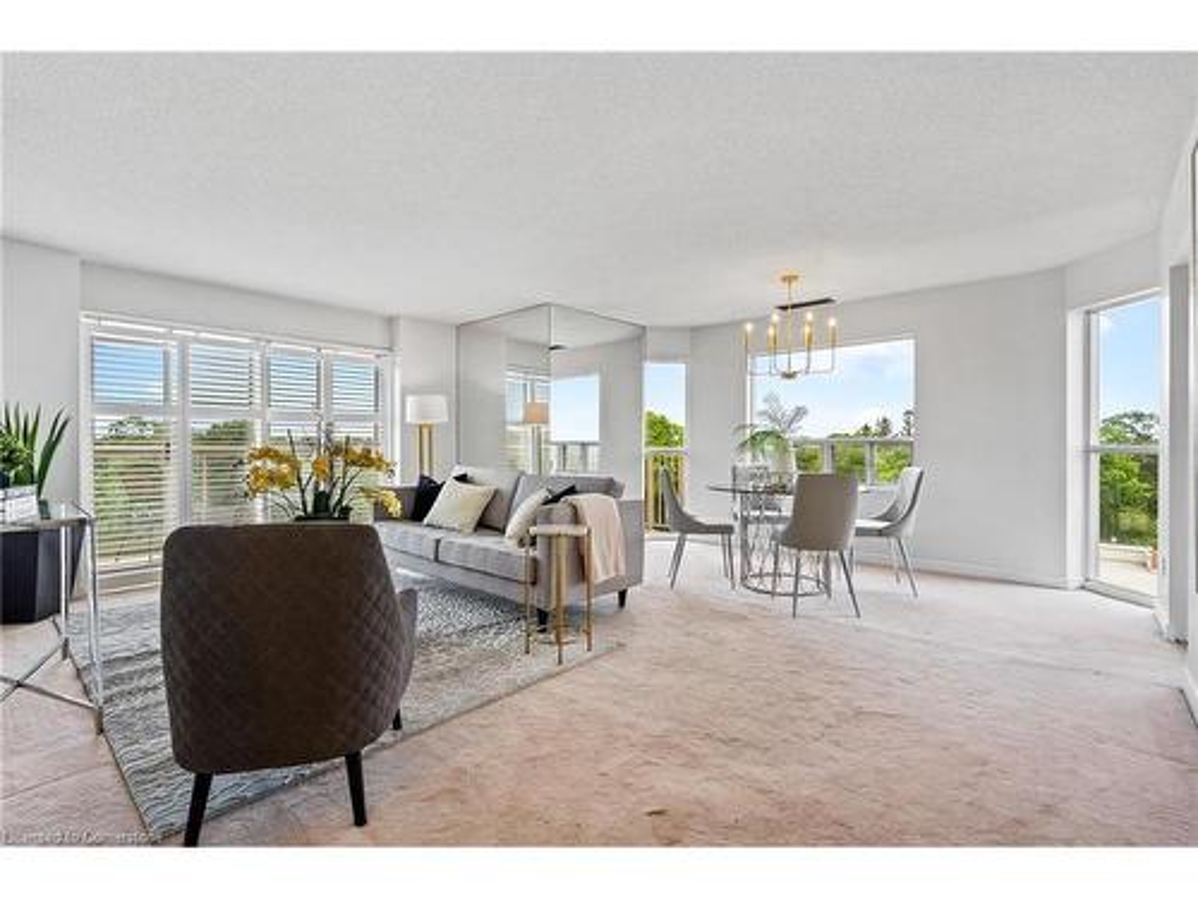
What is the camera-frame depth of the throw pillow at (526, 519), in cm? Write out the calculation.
Opposite edges: (542, 488), (510, 544)
Actual size across the view: about 38.6 cm
Size in the image = sqrt((542 - 510)^2 + (544 - 488)^2) = 64 px
Focal length: about 600 px
Depth = focal length * actual size / size in the image = 600 * 38.6 / 64 = 361.9 cm
